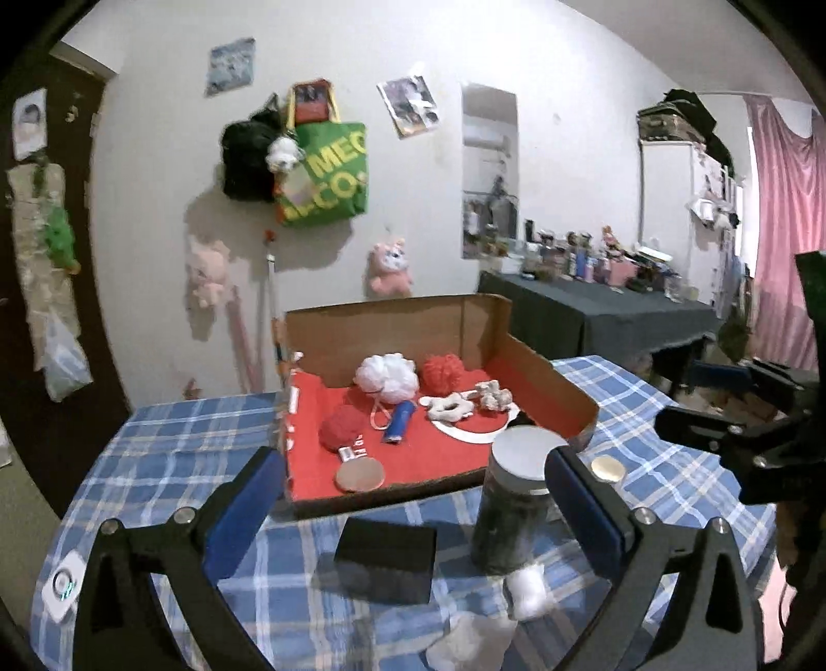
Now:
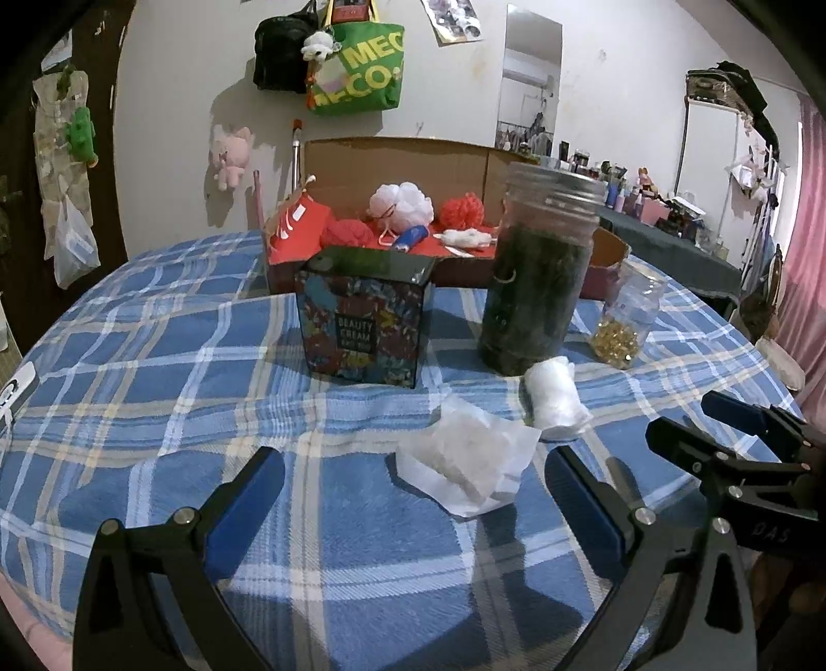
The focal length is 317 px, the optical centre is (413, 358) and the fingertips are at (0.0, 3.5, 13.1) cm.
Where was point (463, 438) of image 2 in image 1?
[466, 642]
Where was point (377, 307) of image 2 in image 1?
[400, 579]
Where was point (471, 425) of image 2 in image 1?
[470, 630]
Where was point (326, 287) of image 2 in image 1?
[360, 571]
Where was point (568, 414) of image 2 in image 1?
[537, 607]
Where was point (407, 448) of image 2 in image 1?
[433, 653]
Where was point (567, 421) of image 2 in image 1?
[537, 612]
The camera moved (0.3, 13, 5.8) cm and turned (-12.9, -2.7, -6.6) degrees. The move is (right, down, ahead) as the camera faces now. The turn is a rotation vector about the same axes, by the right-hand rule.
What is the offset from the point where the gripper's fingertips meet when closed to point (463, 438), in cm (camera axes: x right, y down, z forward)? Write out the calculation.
Match in image 1: (466, 642)
Lens distortion: too large to triangulate
Depth by eye ≈ 13.9 cm
Right of the camera = (x - centre x) * depth / focal length = (463 - 413) * 13.9 / 317 = 2.2 cm
Down from the camera = (y - centre y) * depth / focal length = (438 - 358) * 13.9 / 317 = 3.5 cm
Offset = (right, down, depth) - fingertips = (2.2, 3.5, 13.9) - (0.0, 3.5, 13.1) = (2.2, 0.0, 0.8) cm
Between the fingers? maybe
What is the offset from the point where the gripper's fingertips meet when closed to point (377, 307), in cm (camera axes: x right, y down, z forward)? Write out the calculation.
Match in image 1: (400, 579)
Lens distortion: too large to triangulate
Depth by eye ≈ 15.0 cm
Right of the camera = (x - centre x) * depth / focal length = (377 - 413) * 15.0 / 317 = -1.7 cm
Down from the camera = (y - centre y) * depth / focal length = (307 - 358) * 15.0 / 317 = -2.4 cm
Offset = (right, down, depth) - fingertips = (-1.7, -2.4, 15.0) - (0.0, 3.5, 13.1) = (-1.7, -5.9, 1.9) cm
Between the fingers? no
